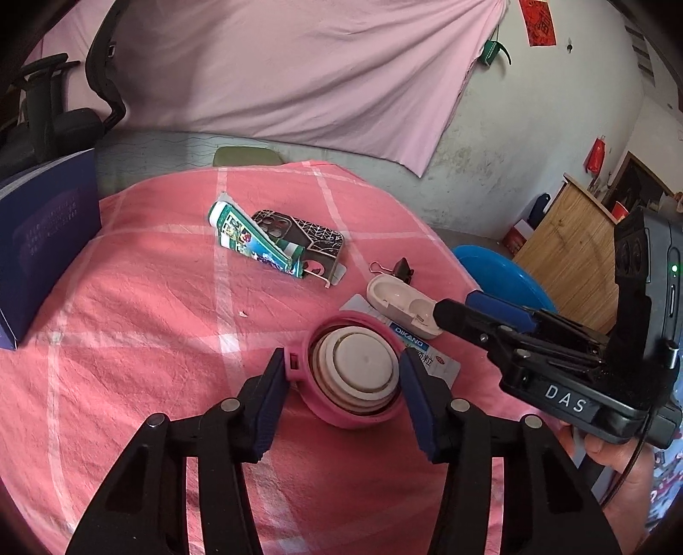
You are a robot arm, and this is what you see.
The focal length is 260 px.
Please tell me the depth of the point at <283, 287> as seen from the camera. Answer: The depth is 6.2 in.
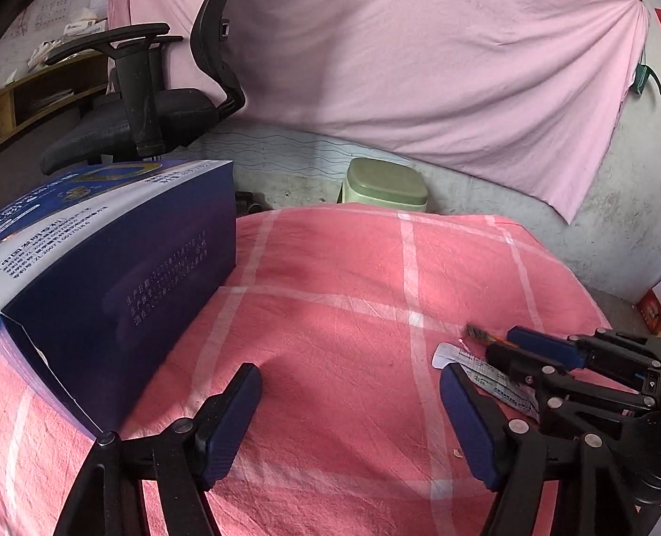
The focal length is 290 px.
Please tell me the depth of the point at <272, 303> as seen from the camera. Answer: The depth is 6.2 in.
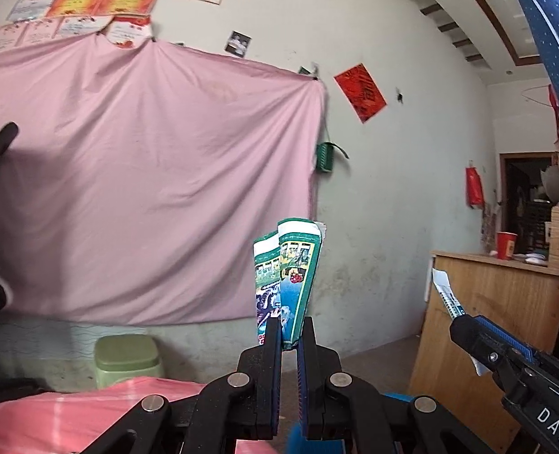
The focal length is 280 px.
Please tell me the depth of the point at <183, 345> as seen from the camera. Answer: The depth is 41.0 in.
